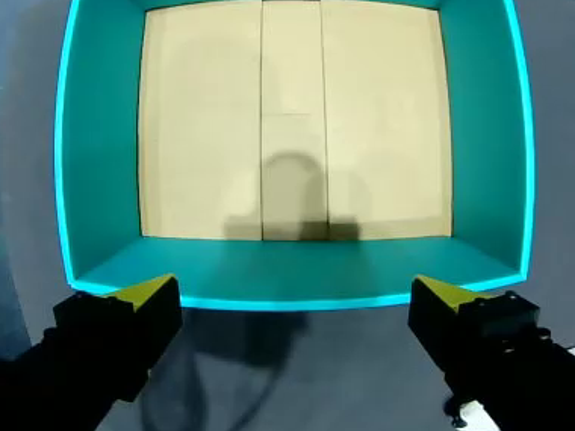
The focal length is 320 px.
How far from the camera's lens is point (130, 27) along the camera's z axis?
279 millimetres

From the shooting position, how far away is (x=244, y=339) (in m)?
0.37

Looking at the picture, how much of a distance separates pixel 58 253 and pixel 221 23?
372 millimetres

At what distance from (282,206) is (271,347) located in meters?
0.18

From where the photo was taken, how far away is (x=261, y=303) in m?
0.21

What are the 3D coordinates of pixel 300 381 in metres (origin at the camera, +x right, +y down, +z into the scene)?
(0.013, 0.219, 0.379)

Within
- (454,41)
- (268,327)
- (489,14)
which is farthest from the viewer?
(268,327)

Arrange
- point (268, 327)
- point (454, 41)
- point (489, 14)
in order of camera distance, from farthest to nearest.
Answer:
point (268, 327), point (454, 41), point (489, 14)

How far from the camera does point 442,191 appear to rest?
32.8 cm

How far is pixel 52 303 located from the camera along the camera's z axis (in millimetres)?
379

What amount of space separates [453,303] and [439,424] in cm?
48.3

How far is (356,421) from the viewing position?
391mm

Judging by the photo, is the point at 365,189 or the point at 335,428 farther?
the point at 335,428

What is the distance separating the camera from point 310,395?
0.38m

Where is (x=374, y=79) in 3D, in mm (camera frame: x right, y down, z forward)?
(92, -144, 310)

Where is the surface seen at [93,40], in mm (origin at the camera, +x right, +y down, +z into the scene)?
(-181, -148, 218)

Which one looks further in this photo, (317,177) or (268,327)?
(268,327)

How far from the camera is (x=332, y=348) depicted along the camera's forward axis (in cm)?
36.9

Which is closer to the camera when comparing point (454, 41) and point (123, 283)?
point (123, 283)

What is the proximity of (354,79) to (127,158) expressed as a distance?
259 millimetres

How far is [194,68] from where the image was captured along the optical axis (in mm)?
313

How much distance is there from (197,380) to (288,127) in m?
0.35

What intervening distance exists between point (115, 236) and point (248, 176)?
0.15 meters
